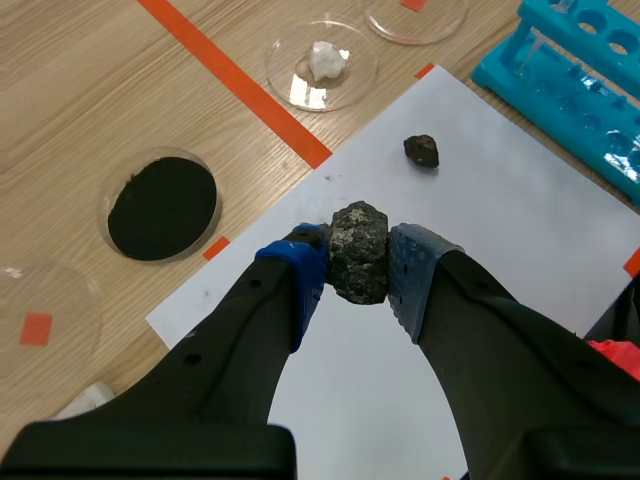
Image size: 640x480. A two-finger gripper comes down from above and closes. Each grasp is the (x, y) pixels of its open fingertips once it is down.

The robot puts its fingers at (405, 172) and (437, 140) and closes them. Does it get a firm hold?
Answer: Yes

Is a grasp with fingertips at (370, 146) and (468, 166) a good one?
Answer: Yes

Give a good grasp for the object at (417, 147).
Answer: [[417, 133], [421, 181]]

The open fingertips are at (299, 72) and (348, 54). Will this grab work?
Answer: Yes

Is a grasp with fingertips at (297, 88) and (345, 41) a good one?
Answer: Yes

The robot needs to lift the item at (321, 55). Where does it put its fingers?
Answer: [[296, 66], [357, 63]]

